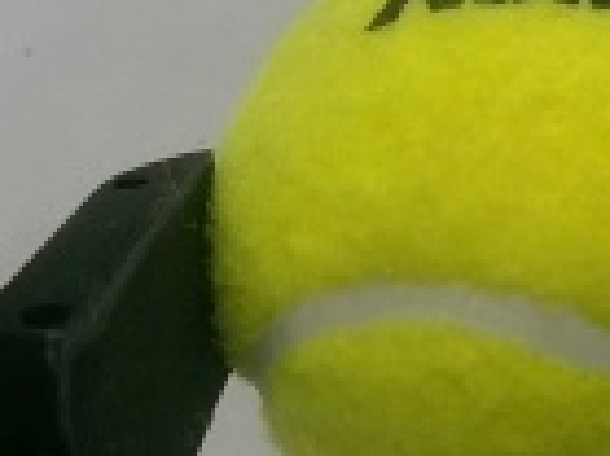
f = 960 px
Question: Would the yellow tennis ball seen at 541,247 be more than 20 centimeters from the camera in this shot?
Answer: no

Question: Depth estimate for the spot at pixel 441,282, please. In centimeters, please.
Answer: The camera is 8.3 centimeters from the spot at pixel 441,282.

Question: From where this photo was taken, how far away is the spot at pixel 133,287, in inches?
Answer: It's roughly 3.4 inches from the lens.

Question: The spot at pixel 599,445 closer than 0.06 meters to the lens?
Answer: no

